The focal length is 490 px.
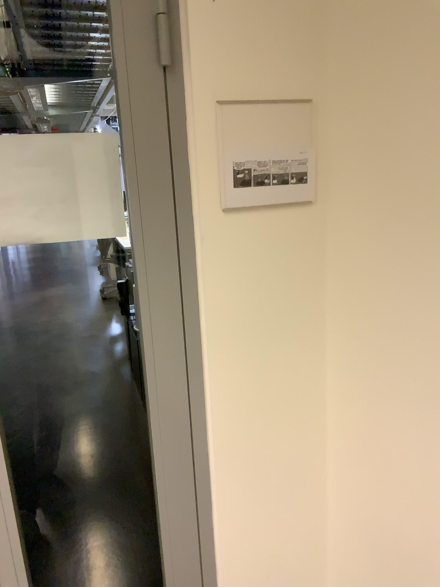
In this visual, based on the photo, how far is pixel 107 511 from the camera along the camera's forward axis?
235 centimetres

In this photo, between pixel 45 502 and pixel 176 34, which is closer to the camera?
pixel 176 34

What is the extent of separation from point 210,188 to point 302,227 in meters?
0.23

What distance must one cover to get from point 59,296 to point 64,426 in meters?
1.17

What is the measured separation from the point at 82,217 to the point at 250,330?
0.44 meters

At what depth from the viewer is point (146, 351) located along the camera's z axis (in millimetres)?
1076

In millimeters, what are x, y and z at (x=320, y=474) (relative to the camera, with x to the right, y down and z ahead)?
(263, 484, 1261)

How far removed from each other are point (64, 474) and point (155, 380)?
1.89 metres

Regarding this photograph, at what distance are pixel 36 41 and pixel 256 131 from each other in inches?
64.3

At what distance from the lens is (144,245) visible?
1017 mm

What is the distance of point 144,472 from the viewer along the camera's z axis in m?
2.61

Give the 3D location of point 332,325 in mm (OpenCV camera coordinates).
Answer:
(267, 91, 1152)

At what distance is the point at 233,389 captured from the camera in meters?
1.13

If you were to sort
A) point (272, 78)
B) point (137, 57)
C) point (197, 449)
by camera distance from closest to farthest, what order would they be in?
point (137, 57) < point (272, 78) < point (197, 449)

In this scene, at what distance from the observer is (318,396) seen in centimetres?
121

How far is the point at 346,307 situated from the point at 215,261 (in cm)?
31

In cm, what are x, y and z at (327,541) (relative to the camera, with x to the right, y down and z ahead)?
(29, 67, 129)

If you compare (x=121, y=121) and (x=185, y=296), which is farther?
(x=185, y=296)

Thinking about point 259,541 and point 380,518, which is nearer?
point 380,518

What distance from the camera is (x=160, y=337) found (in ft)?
3.50

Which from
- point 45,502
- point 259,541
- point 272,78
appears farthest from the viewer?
point 45,502

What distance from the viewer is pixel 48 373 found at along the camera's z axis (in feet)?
7.58

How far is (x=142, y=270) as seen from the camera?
103 centimetres
